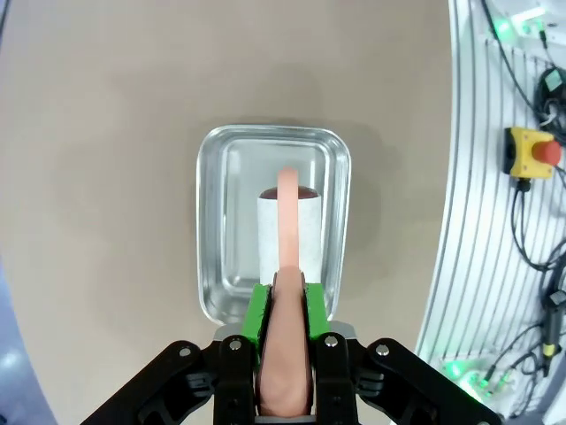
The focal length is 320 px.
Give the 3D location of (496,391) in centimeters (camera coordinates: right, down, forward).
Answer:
(41.4, 33.7, 45.6)

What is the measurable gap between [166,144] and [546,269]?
68.5 cm

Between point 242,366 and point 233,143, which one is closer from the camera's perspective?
point 242,366

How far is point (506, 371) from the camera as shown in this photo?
473 mm

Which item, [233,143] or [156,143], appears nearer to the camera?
[233,143]

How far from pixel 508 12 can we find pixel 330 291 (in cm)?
53.9

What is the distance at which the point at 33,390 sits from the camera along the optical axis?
1548 mm

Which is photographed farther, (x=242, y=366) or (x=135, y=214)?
(x=135, y=214)

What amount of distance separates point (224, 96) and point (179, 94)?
4.7cm

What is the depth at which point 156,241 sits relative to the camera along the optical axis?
332 millimetres

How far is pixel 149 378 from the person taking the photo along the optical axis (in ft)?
0.28

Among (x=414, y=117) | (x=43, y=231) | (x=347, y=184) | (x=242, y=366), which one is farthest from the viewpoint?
(x=43, y=231)

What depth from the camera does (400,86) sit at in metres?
0.29

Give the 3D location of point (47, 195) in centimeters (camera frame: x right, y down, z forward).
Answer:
(-29.2, -2.7, 32.4)

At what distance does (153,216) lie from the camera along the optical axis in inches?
12.83

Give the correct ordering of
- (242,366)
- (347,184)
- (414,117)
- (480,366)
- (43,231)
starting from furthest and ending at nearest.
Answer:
(480,366) → (43,231) → (414,117) → (347,184) → (242,366)

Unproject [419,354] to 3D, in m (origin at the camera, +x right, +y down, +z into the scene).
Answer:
(0.253, 0.252, 0.518)

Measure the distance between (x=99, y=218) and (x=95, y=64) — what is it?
17.8 centimetres

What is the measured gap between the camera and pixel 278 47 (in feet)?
0.94

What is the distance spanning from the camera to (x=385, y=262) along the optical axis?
33.0 centimetres

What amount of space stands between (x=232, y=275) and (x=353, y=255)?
0.13 metres

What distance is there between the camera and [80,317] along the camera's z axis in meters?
0.36

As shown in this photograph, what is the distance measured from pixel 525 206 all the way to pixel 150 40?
0.62 m
